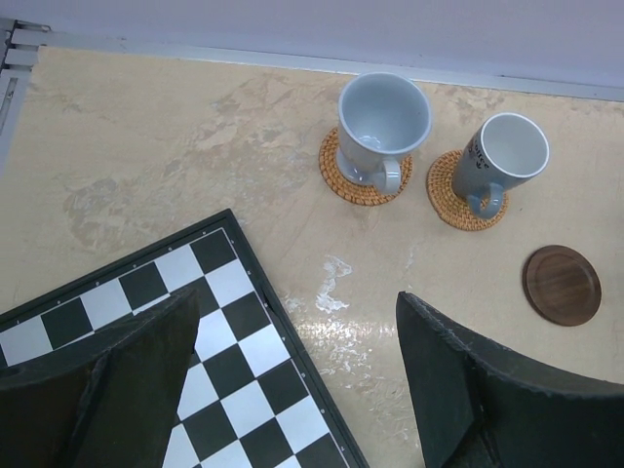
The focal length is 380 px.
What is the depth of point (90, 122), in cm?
41.7
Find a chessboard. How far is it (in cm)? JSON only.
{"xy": [256, 409], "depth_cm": 33.3}
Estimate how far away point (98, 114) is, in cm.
42.1
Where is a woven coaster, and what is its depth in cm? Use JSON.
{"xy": [365, 195], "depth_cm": 42.1}
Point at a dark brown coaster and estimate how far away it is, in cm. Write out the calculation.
Location: (560, 280)
Edges: (531, 255), (592, 315)
Size in the image = sqrt((592 - 531)^2 + (315 - 255)^2) = 86 px
Actual size ≈ 9.0 cm
Distance = focal length * actual size / size in the image = 380 * 9.0 / 86 = 39.8 cm
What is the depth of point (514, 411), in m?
0.062
